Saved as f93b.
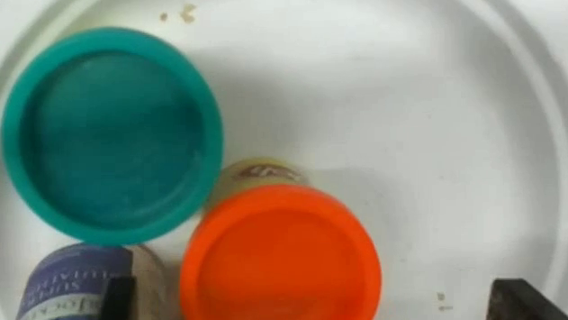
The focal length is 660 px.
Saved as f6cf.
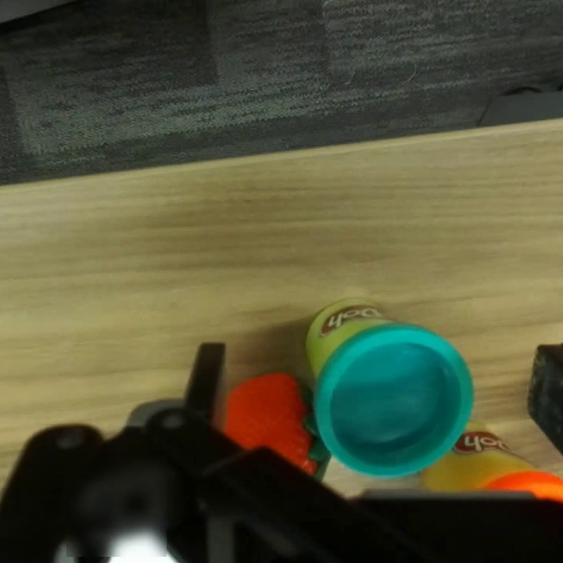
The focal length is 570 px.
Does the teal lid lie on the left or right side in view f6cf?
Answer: Right.
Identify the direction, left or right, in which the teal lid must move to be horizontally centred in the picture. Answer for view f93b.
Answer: Right.
